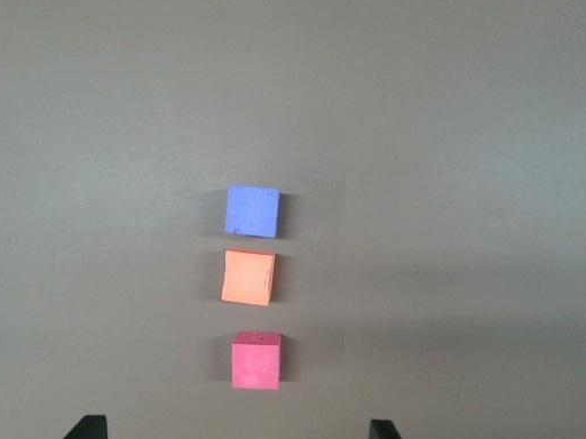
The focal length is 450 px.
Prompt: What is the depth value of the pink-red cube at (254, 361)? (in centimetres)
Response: 56.5 cm.

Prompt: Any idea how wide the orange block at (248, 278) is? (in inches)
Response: 2.4 in.

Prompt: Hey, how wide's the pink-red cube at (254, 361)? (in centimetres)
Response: 6.3 cm.

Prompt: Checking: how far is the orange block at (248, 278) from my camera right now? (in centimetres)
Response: 54.9 cm.

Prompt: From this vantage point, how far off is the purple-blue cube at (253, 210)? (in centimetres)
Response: 54.1 cm.

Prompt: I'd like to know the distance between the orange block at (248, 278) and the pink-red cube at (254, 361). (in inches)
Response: 4.2 in.

